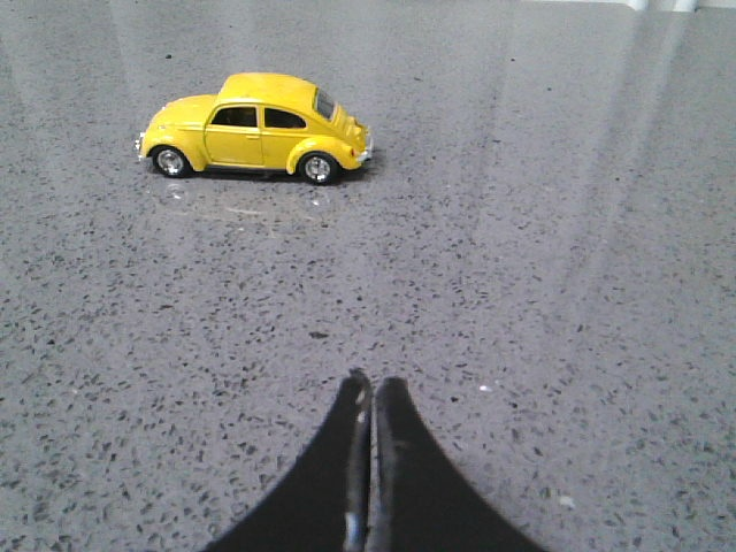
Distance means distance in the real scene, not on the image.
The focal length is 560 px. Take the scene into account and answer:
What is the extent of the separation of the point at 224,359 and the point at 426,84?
0.27 m

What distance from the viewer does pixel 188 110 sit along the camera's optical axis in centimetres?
26.8

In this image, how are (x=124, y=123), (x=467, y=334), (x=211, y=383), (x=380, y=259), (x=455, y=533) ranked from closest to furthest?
(x=455, y=533), (x=211, y=383), (x=467, y=334), (x=380, y=259), (x=124, y=123)

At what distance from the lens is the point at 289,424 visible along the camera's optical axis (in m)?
0.16

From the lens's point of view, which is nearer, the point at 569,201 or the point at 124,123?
the point at 569,201

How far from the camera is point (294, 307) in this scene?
0.20m

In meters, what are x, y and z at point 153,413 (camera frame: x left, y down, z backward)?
(0.063, 0.043, -0.163)

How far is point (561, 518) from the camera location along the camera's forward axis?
142 millimetres

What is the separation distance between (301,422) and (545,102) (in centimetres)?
28.3

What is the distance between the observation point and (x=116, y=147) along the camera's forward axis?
0.29 meters

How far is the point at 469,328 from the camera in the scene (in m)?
0.20

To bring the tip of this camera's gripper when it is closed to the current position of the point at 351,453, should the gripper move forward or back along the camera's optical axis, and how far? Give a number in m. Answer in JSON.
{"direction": "back", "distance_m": 0.033}

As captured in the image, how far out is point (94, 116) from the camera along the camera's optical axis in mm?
323

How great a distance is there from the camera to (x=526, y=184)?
0.28m

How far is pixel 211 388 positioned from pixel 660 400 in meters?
0.14

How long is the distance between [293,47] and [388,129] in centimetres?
16.0

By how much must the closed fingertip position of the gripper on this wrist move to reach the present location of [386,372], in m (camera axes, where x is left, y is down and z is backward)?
(-0.004, 0.002, -0.061)

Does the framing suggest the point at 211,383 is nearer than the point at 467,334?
Yes

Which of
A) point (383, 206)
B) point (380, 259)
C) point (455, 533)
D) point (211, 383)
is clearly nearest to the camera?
point (455, 533)

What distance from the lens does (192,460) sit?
0.15m

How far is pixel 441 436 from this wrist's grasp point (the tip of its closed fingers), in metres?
0.05

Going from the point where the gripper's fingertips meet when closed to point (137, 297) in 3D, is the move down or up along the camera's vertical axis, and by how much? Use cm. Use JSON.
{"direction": "up", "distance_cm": 2.0}

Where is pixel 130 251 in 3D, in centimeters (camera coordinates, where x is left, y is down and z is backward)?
(9.6, -0.5, -22.5)

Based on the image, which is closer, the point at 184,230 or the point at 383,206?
the point at 184,230

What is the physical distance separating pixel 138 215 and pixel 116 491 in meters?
0.13

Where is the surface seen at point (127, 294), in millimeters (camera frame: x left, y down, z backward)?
(88, 11, -204)

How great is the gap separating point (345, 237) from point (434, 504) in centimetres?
17.2
